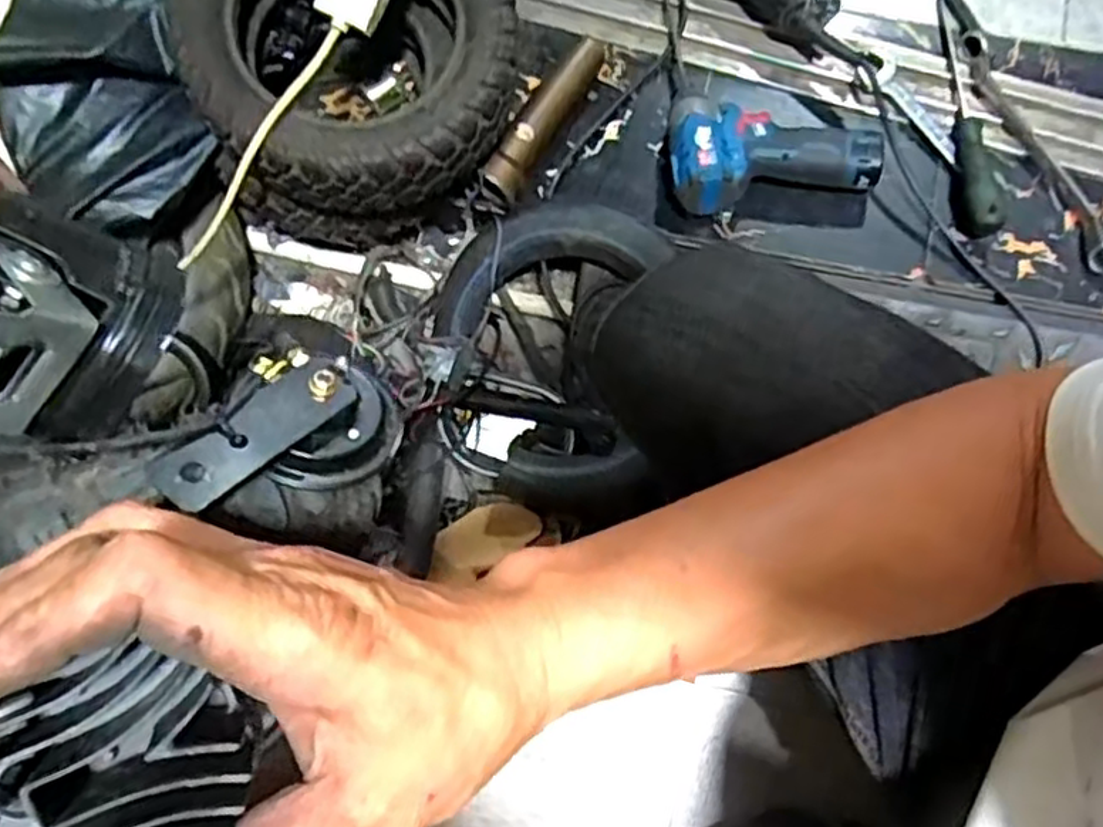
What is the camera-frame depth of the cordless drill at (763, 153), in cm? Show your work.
Edges: (664, 147), (880, 179)
Real size parallel to the image plane ≈ 19.6 cm
Size in the image = √((880 − 664)² + (179 − 147)²) = 218 px
Focal length ≈ 860 px
Depth = focal length × real size / size in the image = 860 × 19.6 / 218 = 77.3 cm
